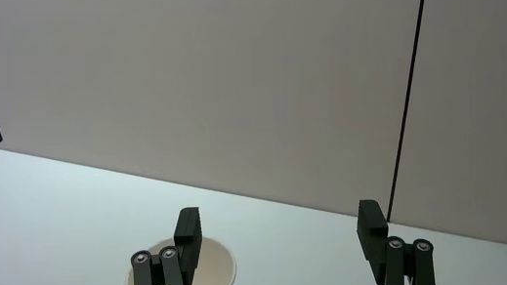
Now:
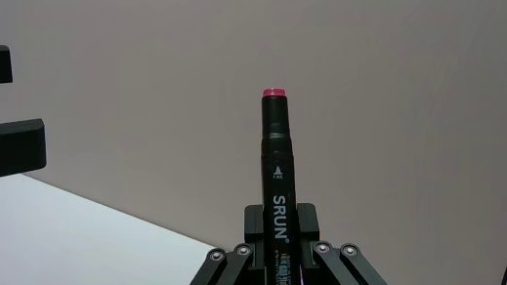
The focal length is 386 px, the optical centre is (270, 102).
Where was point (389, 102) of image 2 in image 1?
[290, 48]
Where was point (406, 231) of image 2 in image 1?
[319, 148]
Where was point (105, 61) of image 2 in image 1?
[50, 42]
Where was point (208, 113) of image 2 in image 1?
[148, 76]
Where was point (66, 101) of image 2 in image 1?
[24, 81]
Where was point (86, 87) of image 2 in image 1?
[38, 67]
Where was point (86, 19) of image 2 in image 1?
[23, 5]
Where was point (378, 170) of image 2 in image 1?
[290, 103]
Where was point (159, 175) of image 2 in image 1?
[119, 133]
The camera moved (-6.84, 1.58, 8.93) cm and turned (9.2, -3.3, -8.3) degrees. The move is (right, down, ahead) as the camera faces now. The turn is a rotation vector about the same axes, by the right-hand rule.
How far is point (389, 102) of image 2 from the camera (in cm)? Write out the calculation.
Match in image 1: (290, 48)
Lens distortion: small
Without the rotation = (290, 48) rotated by (-9.2, 3.3, 8.3) degrees = (315, 115)
Disparity in x = 315 - 389 = -74 px
Pixels from centre = 315 - 270 = 45 px
Depth = (focal length * move right - pixels from centre * move ahead) / disparity = (386 * (-6.84) - 45 * 8.93) / (-74) = (-2640.24 - 401.85) / (-74) = -3042.09 / (-74) = 41.1 cm
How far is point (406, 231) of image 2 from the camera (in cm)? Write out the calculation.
Match in image 1: (319, 148)
Lens distortion: small
Without the rotation = (319, 148) rotated by (-9.2, 3.3, 8.3) degrees = (332, 222)
Disparity in x = 332 - 406 = -74 px
Pixels from centre = 332 - 270 = 62 px
Depth = (focal length * move right - pixels from centre * move ahead) / disparity = (386 * (-6.84) - 62 * 8.93) / (-74) = (-2640.24 - 553.66) / (-74) = -3193.9 / (-74) = 43.2 cm
